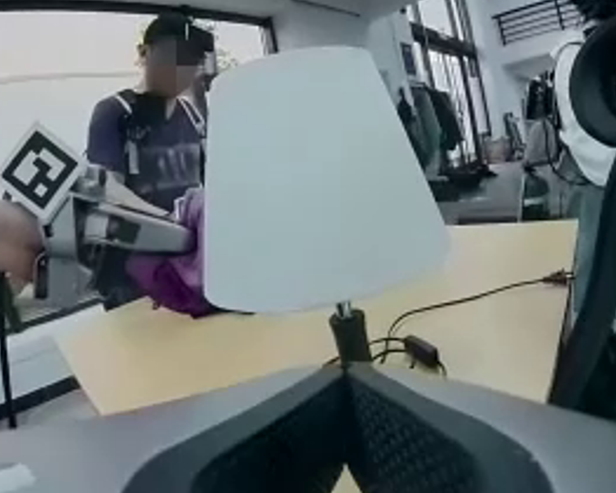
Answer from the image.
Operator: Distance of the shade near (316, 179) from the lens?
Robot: Close to 8.6 in.
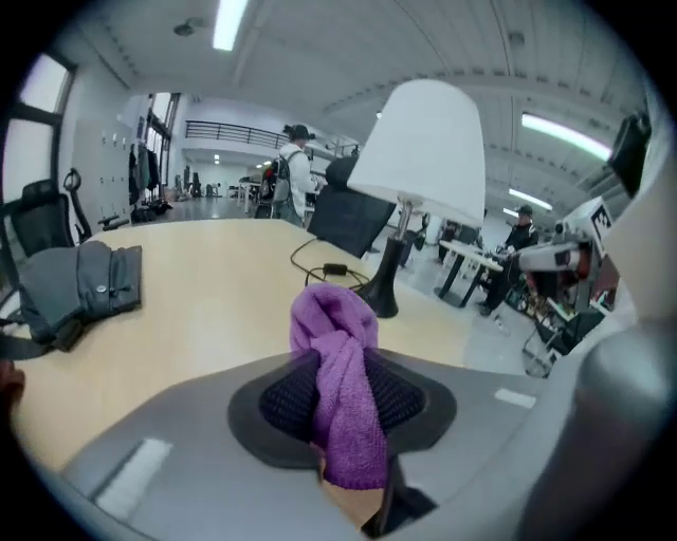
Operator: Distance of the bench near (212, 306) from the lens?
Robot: Close to 7.9 in.
